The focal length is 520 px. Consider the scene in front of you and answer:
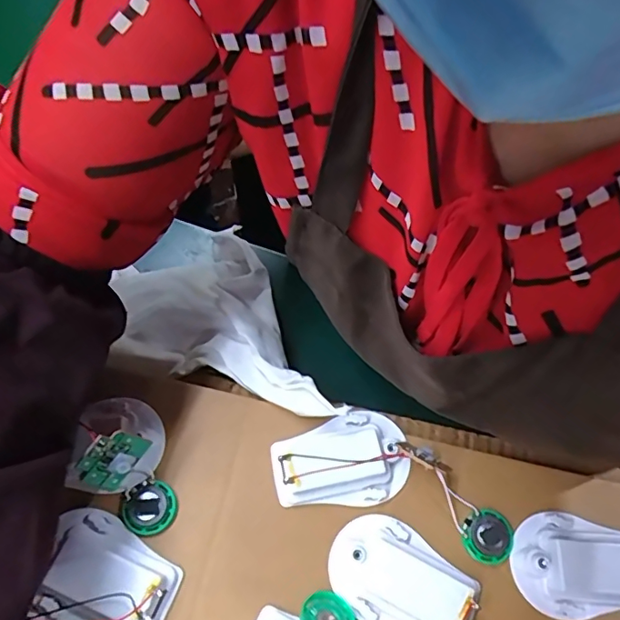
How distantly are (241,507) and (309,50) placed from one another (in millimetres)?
236

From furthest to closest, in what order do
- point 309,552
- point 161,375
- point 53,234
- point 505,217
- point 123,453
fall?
point 161,375 > point 309,552 > point 123,453 > point 53,234 > point 505,217

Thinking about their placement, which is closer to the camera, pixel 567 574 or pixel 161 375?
pixel 567 574

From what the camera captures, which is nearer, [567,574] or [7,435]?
[7,435]

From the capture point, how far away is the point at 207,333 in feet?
1.155

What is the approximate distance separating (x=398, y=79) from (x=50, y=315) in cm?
17.2

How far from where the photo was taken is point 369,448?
0.302 m

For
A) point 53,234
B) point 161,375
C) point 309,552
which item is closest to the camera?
point 53,234

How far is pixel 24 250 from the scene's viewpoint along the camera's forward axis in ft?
0.733

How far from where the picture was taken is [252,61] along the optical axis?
204 mm

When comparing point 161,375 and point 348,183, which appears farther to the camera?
point 161,375

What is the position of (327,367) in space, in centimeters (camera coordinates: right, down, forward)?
(1.2, 4.0, 36.3)

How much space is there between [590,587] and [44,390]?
290mm

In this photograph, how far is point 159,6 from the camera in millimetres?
201

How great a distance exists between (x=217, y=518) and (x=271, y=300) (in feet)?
0.504

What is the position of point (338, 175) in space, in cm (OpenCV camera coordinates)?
(1.2, -5.9, 22.6)

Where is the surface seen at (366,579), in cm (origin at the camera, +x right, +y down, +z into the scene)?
(3.0, 14.5, 27.8)

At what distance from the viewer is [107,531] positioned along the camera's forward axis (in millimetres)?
282

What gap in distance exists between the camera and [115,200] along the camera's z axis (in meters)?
0.227

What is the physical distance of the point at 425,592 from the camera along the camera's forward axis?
0.893 feet

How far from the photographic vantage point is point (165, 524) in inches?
11.28

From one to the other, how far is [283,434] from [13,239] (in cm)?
17.9

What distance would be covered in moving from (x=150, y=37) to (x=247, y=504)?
239mm
